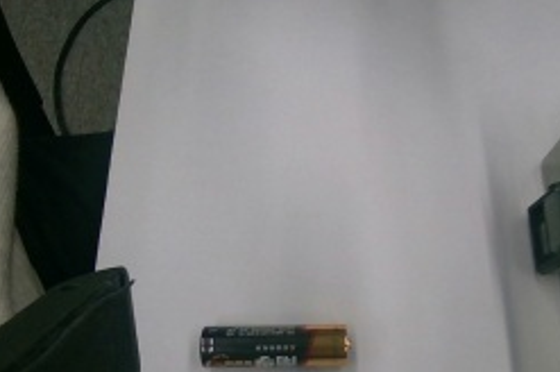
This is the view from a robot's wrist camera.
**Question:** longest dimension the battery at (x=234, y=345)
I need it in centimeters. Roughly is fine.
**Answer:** 5 centimeters

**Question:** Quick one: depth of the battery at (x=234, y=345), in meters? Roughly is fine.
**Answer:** 0.16 meters

